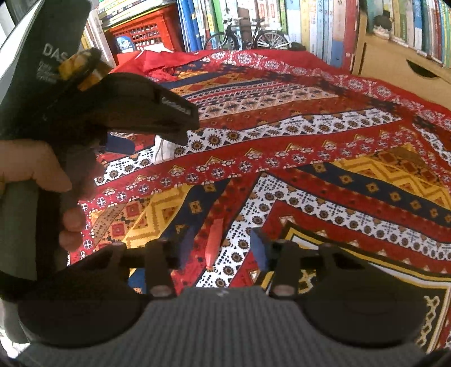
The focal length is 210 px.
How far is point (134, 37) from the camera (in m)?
0.41
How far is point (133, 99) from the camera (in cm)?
11.1
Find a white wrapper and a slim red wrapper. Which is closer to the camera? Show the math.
White wrapper: pixel (165, 150), depth ~ 26.0 cm
Slim red wrapper: pixel (213, 243), depth ~ 18.5 cm
Depths: 18.5 < 26.0
Closer: slim red wrapper
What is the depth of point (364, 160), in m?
0.21
